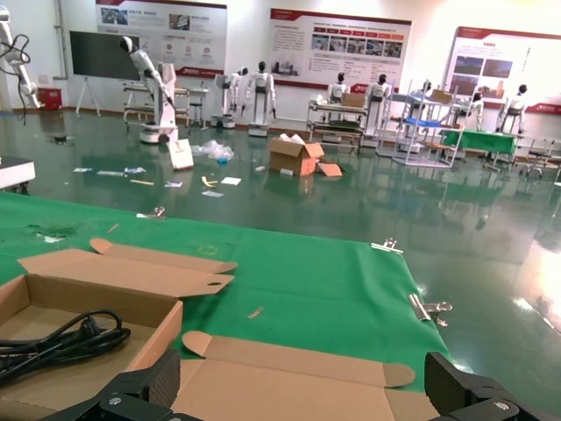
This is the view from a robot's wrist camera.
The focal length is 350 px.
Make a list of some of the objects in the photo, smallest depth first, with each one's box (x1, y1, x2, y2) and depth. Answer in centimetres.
open brown cardboard box: [173, 332, 438, 421]; 42.0 cm
black power cable: [0, 310, 131, 386]; 42.2 cm
open brown cardboard box: [0, 239, 237, 421]; 50.1 cm
silver binder clip: [408, 294, 452, 327]; 61.5 cm
green covered table: [0, 193, 448, 391]; 63.2 cm
open brown cardboard box: [268, 138, 324, 176]; 444.2 cm
clear plastic bag: [196, 139, 234, 161]; 517.0 cm
white humanoid robot: [120, 37, 194, 169]; 524.9 cm
green covered table: [444, 130, 515, 154]; 566.0 cm
white humanoid robot: [495, 84, 529, 134]; 592.4 cm
white humanoid robot: [365, 74, 391, 139]; 630.3 cm
white humanoid robot: [242, 61, 276, 137]; 637.5 cm
white wall poster: [96, 0, 227, 78]; 638.3 cm
white humanoid robot: [322, 72, 351, 143]; 639.8 cm
black display screen: [70, 32, 139, 80]; 649.3 cm
white humanoid robot: [211, 68, 248, 129]; 653.7 cm
red box: [38, 88, 62, 111]; 687.4 cm

